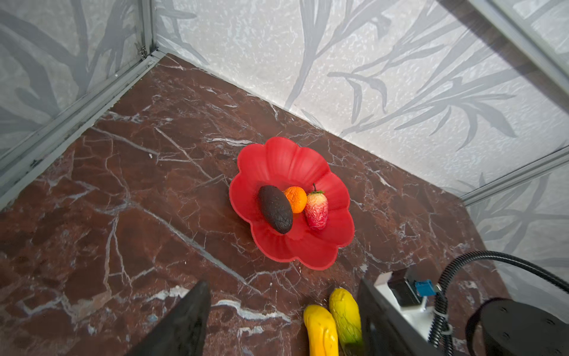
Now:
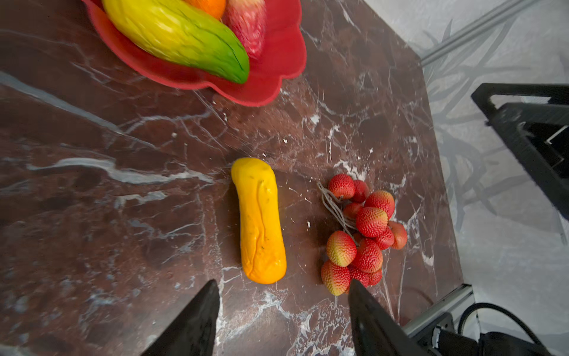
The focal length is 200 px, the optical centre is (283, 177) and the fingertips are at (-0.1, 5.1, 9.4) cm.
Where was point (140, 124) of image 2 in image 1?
[254, 277]
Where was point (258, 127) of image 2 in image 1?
[321, 276]
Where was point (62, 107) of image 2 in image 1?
[224, 269]
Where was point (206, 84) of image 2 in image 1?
[295, 259]
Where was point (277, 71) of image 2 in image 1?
[334, 241]
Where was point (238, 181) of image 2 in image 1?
[309, 325]
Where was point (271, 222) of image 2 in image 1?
out of view
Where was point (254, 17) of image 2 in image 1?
[321, 209]
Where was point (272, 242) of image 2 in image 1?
out of view
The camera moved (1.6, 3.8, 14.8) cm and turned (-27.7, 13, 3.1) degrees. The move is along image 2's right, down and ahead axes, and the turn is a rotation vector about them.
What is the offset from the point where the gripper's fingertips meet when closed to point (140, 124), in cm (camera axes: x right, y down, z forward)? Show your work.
Match in image 1: (254, 277)
Lens distortion: small
Corrected for the turn = (254, 277) rotated by (27.7, -13, -3.1) degrees = (213, 178)
Disparity in x = 213 - 140 = 73 px
Pixels from centre = 213 - 283 = -70 px
Depth = (focal length * move right - pixels from centre * move ahead) / disparity = (200 * 1.6 - (-70) * 14.8) / 73 = (320 - (-1036)) / 73 = 1356 / 73 = 18.6 cm
Right of the camera ~ -13.4 cm
Down from the camera ~ -4.6 cm
From the fingertips = (right, down, depth) - fingertips = (-13.4, -4.6, 18.6) - (-0.1, 5.1, 9.4) = (-13.3, -9.7, 9.2) cm
If I closed now, would that point be between the fingertips? no
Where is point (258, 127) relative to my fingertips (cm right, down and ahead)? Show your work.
Match in image 1: (321, 276)
Lens distortion: small, but non-square pixels can throw off triangulation
Depth ~ 26.0 cm
Right of the camera ~ -3.2 cm
Down from the camera ~ -6.1 cm
From the fingertips = (right, down, depth) - fingertips = (-3.2, -6.1, 26.0) - (-0.1, 5.1, 9.4) = (-3.1, -11.2, 16.6) cm
If I closed now, would that point be between the fingertips? no
